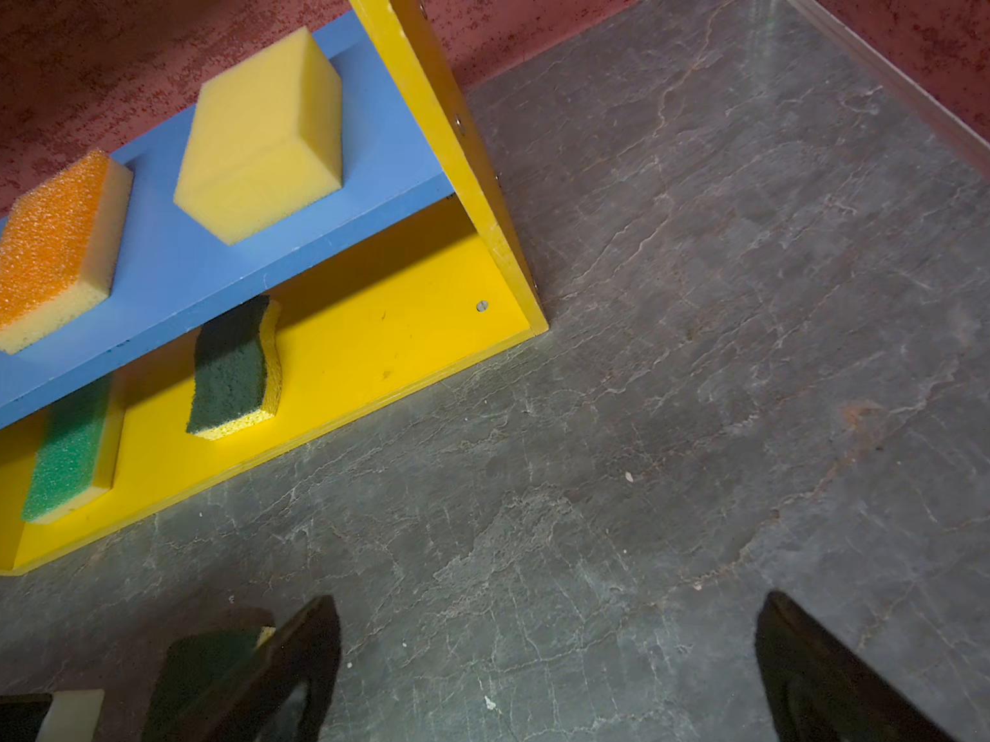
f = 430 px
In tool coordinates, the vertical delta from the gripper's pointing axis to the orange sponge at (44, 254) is 1.5 inches up.
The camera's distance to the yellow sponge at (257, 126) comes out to 8.1 inches.
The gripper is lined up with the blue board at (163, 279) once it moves 8.1 inches to the left and 1.1 inches up.
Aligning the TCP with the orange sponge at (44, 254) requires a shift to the left.
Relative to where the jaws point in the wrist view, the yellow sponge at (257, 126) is 3.8 inches up.
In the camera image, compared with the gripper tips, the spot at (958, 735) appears lower.
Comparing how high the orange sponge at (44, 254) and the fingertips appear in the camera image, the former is higher.
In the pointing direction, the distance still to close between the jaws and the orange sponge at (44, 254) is 7.1 inches.
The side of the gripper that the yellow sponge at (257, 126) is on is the left.
